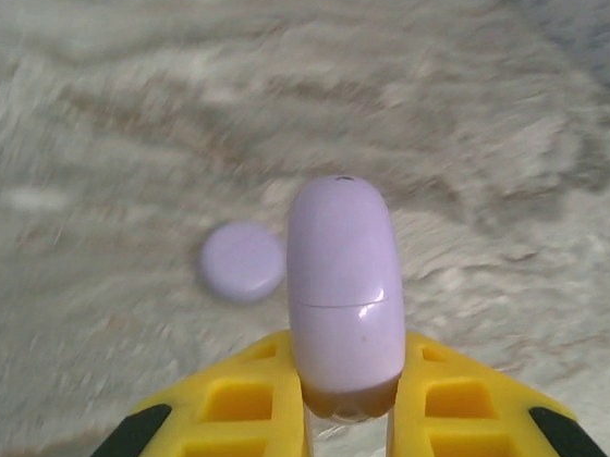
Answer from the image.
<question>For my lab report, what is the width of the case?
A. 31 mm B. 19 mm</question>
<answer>B.</answer>
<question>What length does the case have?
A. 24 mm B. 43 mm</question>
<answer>B.</answer>
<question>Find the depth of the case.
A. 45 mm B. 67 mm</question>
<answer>B.</answer>
